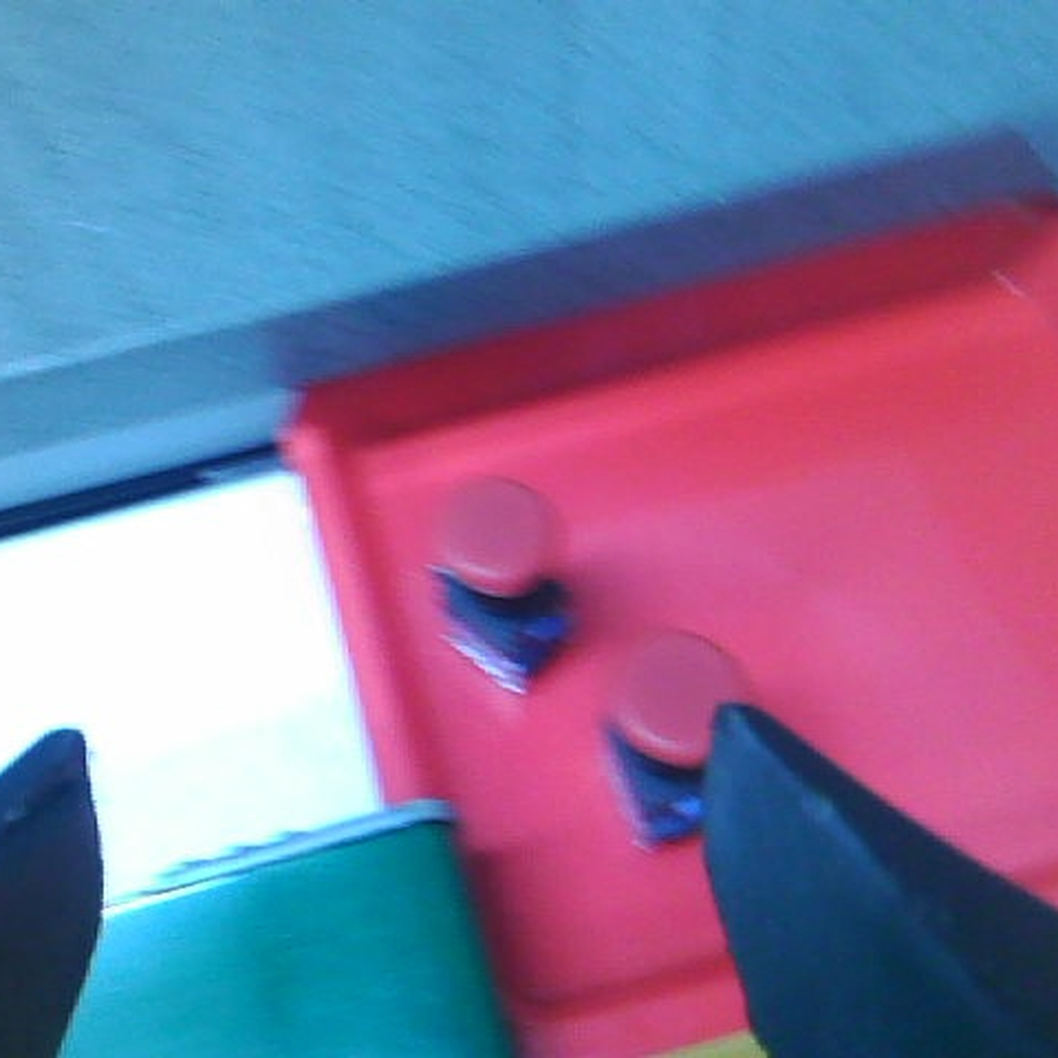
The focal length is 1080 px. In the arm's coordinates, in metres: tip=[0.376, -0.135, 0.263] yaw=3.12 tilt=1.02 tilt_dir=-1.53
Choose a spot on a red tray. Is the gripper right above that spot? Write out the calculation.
Red tray: at (825, 461)
Going straight down, the gripper lands: below the image
Offset right in the image: about 0.139 m
Offset up in the image: about 0.224 m
Image right, in the arm's axes = (cos(yaw), sin(yaw)) = (cos(3.12), sin(3.12)) = (-1.000, 0.022)
Image up, in the arm's axes = (-sin(yaw), cos(yaw)) = (-0.022, -1.000)
Move = offset right * image right + offset up * image up = 0.139 * (-1.000, 0.022) + 0.224 * (-0.022, -1.000) = (-0.144, -0.221) m
New position = tip + move = (0.376, -0.135) + (-0.144, -0.221) = (0.232, -0.356) m
Distance to move = sqrt((-0.144)^2 + (-0.221)^2) = 0.264 m
Lined up (within 0.02 m)? 0.264 >= 0.02, so no
